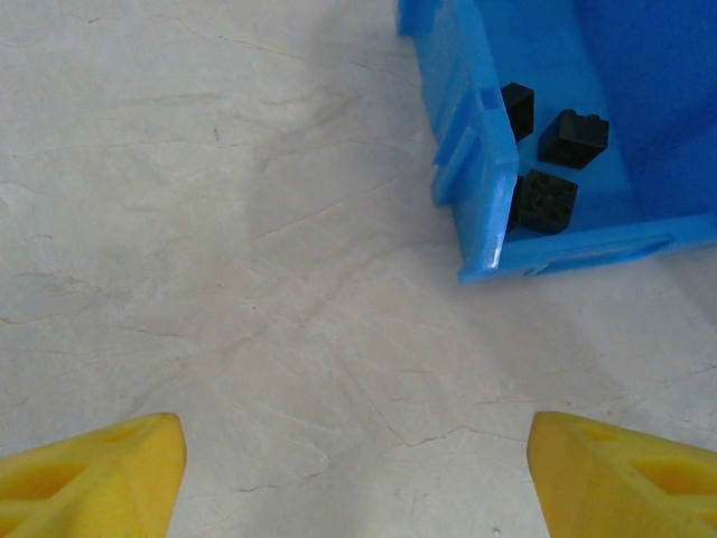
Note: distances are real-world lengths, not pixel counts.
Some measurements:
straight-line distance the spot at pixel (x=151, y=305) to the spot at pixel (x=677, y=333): 33.8 centimeters.
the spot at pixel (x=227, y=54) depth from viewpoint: 32.3 centimeters.
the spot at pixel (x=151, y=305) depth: 27.8 centimeters.
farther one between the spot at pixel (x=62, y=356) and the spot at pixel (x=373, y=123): The spot at pixel (x=373, y=123).
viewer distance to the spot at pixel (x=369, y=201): 29.8 centimeters.
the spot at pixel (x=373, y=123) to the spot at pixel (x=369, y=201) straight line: 5.9 centimeters.
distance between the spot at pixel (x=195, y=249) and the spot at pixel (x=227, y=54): 15.1 centimeters.
